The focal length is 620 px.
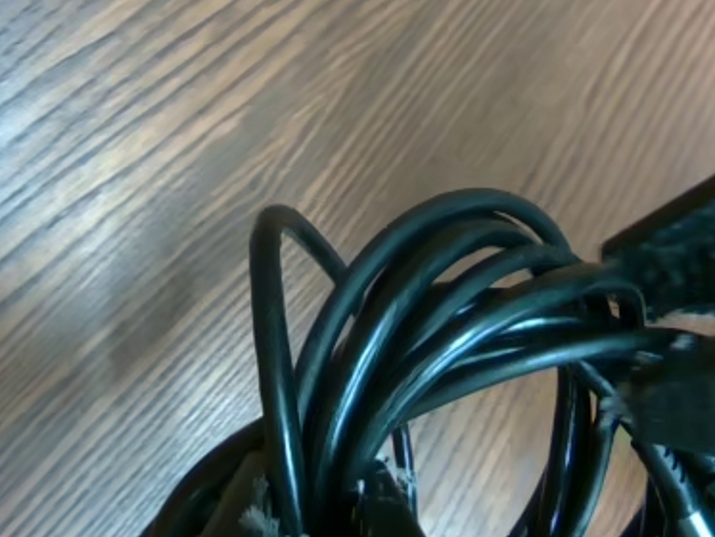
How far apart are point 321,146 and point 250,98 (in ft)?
0.11

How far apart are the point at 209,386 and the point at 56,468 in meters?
0.05

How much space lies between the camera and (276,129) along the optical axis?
228 mm

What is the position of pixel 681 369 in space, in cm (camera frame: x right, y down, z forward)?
(5.2, 1.6, 10.3)

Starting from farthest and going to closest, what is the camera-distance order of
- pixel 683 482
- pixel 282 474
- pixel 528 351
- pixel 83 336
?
pixel 83 336
pixel 683 482
pixel 528 351
pixel 282 474

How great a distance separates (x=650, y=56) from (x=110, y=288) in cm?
31.7

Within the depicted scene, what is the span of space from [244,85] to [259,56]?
0.01m

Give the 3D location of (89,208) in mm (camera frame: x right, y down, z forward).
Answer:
(-85, -19, 192)

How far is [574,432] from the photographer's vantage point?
121 millimetres

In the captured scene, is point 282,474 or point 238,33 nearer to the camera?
point 282,474

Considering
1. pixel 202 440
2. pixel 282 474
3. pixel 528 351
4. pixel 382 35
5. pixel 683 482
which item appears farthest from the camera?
pixel 382 35

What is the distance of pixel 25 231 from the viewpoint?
0.598 feet

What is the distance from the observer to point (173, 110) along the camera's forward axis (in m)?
0.21

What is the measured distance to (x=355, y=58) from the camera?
0.25 meters

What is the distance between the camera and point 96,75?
0.636ft

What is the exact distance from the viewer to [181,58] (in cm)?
20.9

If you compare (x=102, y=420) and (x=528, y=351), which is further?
(x=102, y=420)

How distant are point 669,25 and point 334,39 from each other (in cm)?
23.2

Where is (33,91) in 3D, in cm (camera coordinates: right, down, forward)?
(-9.9, -5.4, 18.4)

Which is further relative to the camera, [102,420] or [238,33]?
[238,33]

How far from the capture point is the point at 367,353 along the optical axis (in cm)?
8.9

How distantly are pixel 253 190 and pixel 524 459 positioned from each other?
18.0 cm

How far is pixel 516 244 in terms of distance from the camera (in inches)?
4.28
